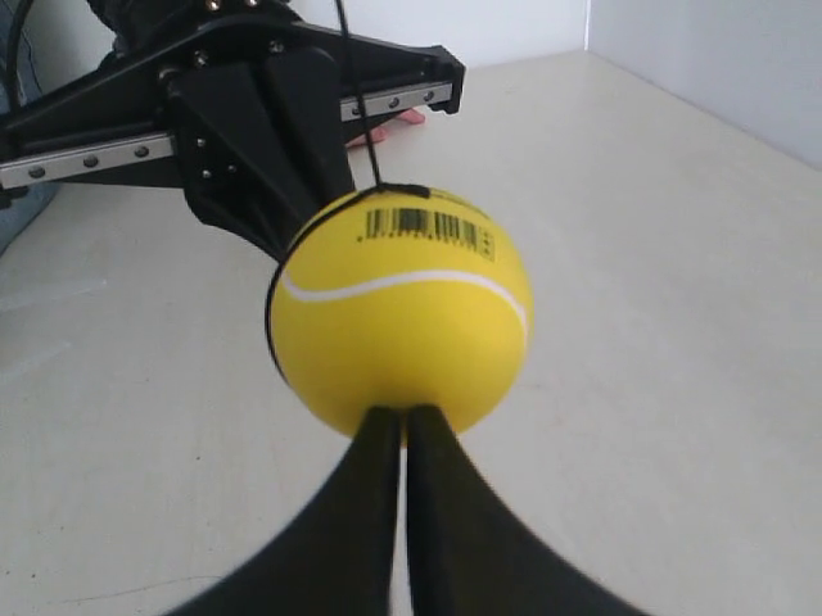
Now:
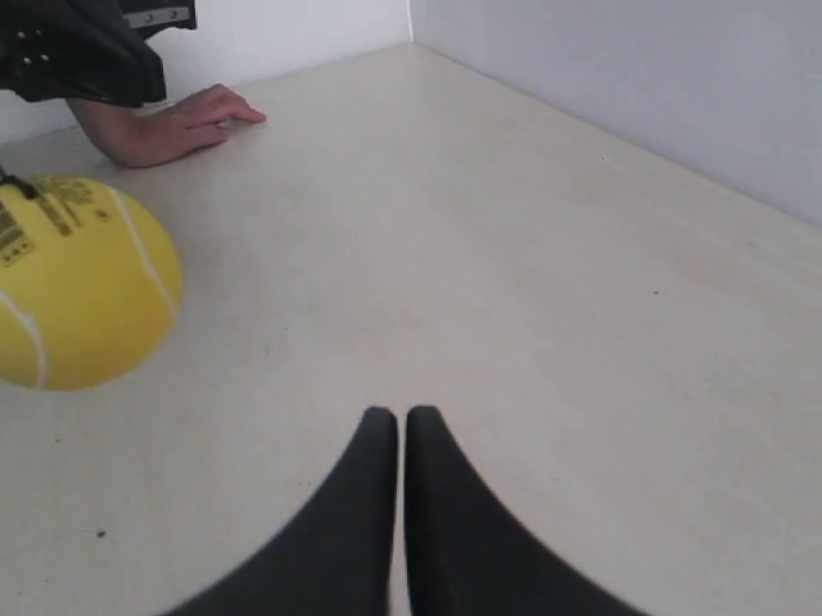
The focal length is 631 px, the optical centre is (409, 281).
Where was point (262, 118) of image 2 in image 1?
[421, 120]
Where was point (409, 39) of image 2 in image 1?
[583, 46]
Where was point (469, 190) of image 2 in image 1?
[659, 229]
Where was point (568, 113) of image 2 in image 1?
[778, 150]
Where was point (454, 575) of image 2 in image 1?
on the gripper
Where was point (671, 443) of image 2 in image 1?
out of view
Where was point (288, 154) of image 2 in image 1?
[448, 162]
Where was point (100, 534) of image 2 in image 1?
hidden
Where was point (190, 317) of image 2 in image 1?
hidden
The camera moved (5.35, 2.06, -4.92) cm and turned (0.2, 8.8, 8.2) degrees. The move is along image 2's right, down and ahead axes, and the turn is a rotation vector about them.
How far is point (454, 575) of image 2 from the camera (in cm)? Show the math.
In image 1: it moves with the camera, so can't triangulate
Depth by eye ≈ 6.6 cm
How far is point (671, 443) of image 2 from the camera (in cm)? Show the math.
In image 1: out of view, so can't triangulate
Depth by eye ≈ 31.3 cm
